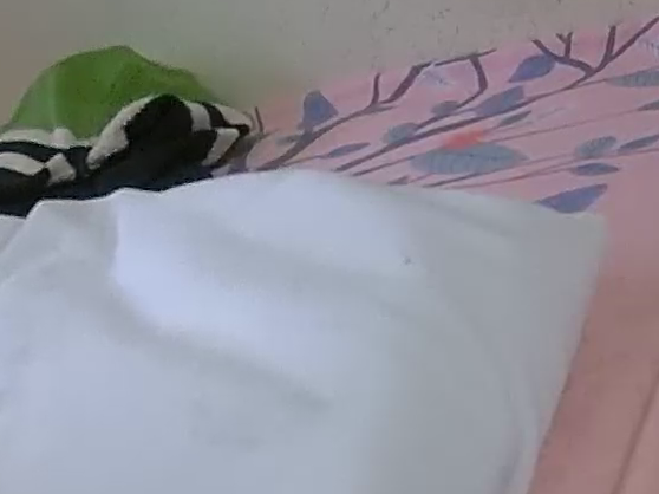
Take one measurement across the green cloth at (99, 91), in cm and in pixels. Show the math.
Physical span ≈ 12.0 cm
Opposite edges: (6, 122), (174, 67)
Span in pixels = √((174 − 6)² + (122 − 67)²) = 177 px
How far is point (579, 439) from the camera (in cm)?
19.4
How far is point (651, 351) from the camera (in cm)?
20.9
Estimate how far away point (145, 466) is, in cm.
14.3
